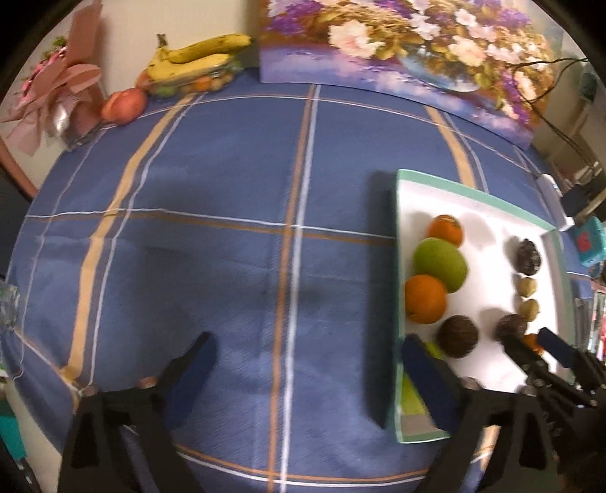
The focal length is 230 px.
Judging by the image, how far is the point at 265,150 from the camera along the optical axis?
234 millimetres

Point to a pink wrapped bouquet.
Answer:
(57, 98)

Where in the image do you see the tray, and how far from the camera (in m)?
(473, 195), 0.200 m

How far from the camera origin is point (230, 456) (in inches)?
5.05

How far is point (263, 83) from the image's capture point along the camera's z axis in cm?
30.3

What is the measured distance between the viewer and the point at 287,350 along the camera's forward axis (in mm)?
164

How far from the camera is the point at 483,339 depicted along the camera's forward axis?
0.165 metres

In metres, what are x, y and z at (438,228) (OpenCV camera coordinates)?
(0.114, -0.033, 0.177)

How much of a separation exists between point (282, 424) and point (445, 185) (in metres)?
0.262

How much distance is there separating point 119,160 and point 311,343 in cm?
36.1

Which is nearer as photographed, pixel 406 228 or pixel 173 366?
pixel 173 366

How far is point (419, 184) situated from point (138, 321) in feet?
0.975

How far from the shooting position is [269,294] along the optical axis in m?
0.179

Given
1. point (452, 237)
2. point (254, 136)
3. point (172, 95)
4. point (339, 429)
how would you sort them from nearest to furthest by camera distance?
point (339, 429) < point (452, 237) < point (254, 136) < point (172, 95)

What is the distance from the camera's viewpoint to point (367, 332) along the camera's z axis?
0.559ft

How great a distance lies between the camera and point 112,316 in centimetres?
16.3

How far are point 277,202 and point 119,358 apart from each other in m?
0.213

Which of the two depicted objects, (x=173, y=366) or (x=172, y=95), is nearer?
(x=173, y=366)

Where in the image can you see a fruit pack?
(197, 57)

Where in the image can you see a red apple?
[124,106]

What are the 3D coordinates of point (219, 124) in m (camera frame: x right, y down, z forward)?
(-0.115, -0.188, 0.252)
